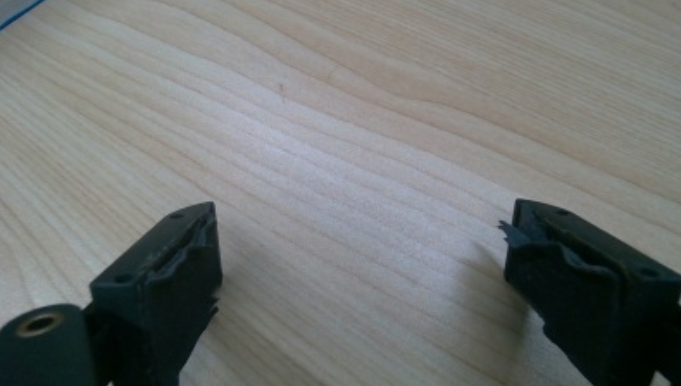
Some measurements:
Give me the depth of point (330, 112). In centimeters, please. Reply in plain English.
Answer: Measured from the camera, point (330, 112) is 13.3 centimeters away.
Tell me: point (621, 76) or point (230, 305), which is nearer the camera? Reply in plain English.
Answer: Depth-wise, of point (621, 76) and point (230, 305), the nearer is point (230, 305).
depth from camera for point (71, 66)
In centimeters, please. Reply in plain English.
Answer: The depth of point (71, 66) is 14.2 centimeters.
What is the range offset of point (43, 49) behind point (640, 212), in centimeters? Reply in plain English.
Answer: With point (640, 212) set to zero depth, point (43, 49) sits at 2.9 centimeters.
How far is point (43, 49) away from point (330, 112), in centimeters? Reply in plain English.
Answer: Going straight from point (43, 49) to point (330, 112) covers 11.9 centimeters.
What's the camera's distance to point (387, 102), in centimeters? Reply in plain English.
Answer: The camera is separated from point (387, 102) by 13.6 centimeters.
